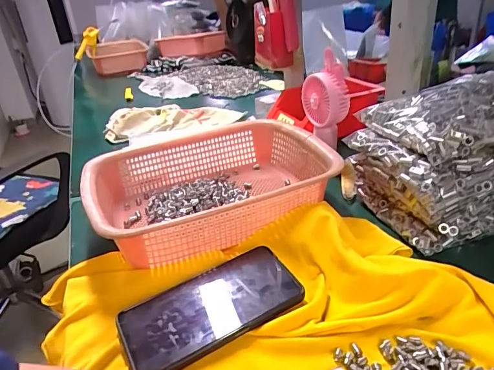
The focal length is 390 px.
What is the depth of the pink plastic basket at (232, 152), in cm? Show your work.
Edge pixels: (90, 223), (343, 160)
Real span ≈ 33.5 cm
Span in the image = √((343 - 90)² + (223 - 160)²) = 261 px
Depth = focal length × real span / span in the image = 390 × 33.5 / 261 = 50.1 cm
